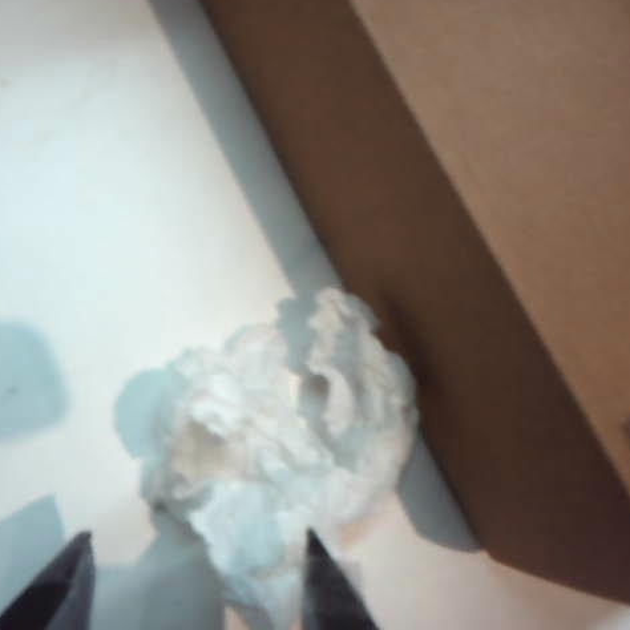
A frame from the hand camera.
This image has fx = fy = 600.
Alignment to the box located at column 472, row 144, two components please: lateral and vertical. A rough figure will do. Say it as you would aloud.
Seventy millimetres to the right, thirty-seven millimetres up
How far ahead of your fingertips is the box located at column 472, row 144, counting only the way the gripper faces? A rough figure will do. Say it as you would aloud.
One hundred twelve millimetres
